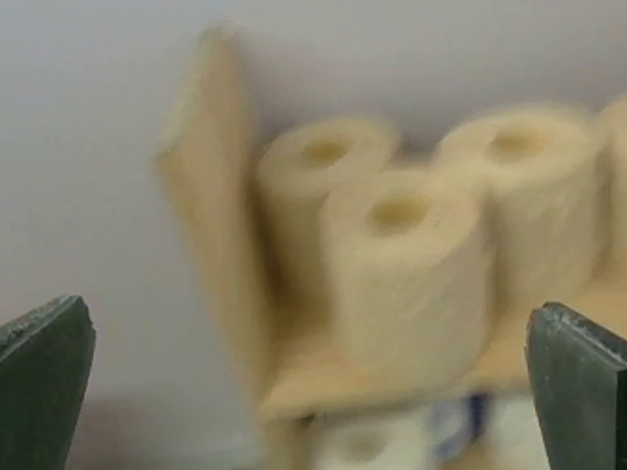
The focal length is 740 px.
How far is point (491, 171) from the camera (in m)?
0.482
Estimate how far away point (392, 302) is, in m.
0.460
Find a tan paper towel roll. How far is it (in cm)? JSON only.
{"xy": [534, 158], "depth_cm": 48.8}
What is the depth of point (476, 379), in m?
0.494
